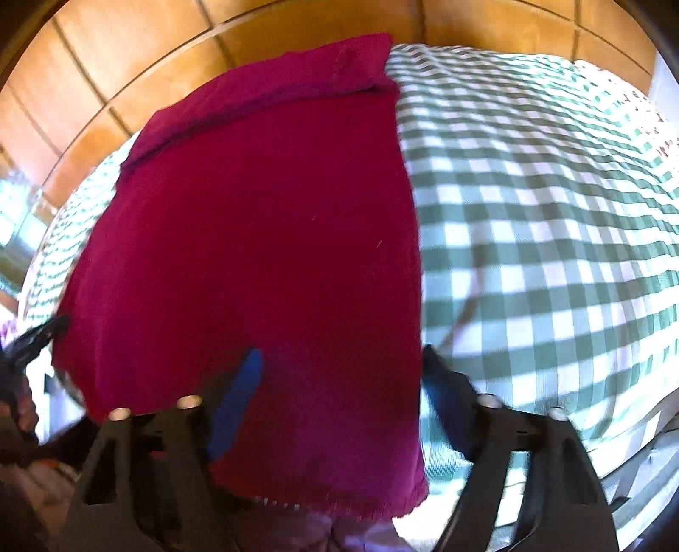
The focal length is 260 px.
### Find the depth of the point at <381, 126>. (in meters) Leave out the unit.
0.193

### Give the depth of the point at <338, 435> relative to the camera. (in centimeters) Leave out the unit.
10.6

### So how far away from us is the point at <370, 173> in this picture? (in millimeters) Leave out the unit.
170

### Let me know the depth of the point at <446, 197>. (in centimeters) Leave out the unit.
15.6

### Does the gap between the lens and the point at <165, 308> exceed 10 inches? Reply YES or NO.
NO

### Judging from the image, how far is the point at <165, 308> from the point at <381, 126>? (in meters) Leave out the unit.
0.221

